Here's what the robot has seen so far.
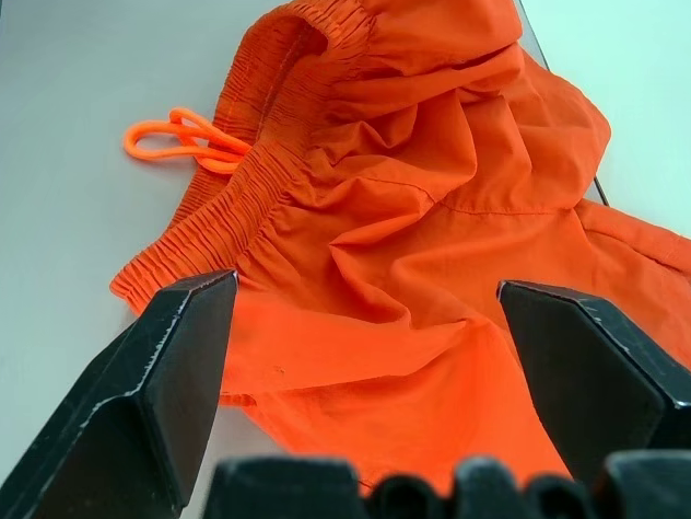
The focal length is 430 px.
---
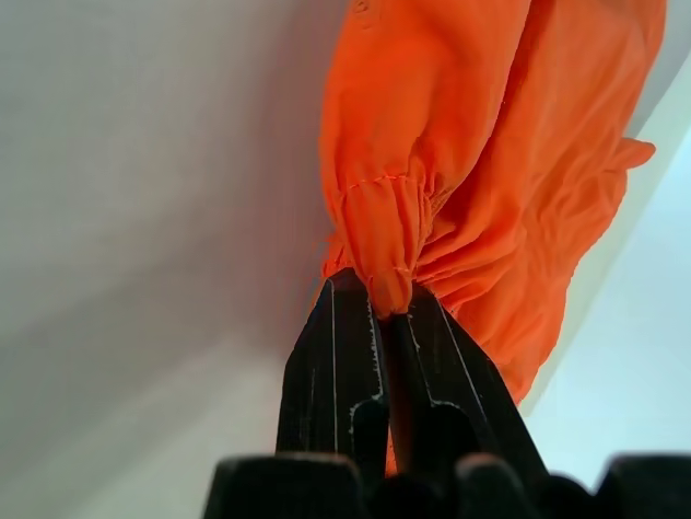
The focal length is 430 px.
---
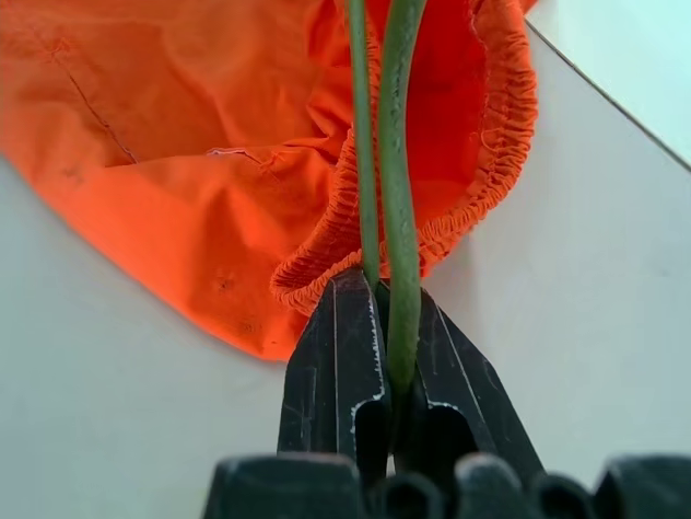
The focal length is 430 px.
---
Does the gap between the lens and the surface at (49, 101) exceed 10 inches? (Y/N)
N.
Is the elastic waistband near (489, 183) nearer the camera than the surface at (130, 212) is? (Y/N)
Y.
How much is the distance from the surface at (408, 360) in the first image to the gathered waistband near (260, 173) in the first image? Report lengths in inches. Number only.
4.0
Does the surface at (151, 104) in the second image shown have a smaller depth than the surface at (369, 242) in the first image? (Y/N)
Y.
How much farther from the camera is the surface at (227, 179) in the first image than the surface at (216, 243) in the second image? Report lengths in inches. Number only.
3.3
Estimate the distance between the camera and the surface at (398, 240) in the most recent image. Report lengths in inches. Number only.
2.7
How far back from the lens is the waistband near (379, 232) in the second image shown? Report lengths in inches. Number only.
3.0
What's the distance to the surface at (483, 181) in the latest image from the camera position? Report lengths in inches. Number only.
4.2
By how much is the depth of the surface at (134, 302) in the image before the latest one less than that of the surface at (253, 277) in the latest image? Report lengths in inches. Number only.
1.4
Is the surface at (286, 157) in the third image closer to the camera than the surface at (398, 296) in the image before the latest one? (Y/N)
N.
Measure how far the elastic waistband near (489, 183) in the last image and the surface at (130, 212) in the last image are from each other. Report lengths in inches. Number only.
4.4
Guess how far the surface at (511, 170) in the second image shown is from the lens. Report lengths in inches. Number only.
4.6
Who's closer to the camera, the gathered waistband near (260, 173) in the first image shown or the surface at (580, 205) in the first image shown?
gathered waistband near (260, 173) in the first image shown
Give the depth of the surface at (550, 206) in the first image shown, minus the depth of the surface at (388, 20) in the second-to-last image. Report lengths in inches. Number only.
5.7
